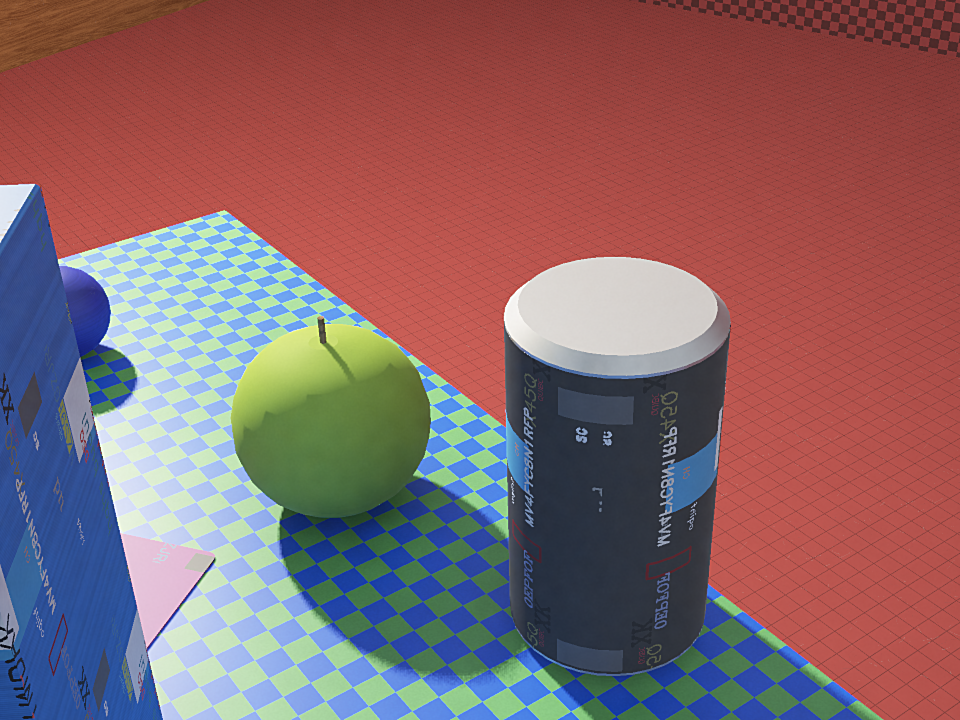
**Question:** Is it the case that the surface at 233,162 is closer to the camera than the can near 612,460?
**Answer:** No.

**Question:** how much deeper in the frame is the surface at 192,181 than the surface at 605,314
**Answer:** Roughly 2177 mm.

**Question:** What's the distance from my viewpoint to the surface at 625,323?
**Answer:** Roughly 364 mm.

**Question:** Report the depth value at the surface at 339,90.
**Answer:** Roughly 2959 mm.

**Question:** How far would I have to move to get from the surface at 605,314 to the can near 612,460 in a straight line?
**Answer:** Roughly 42 mm.

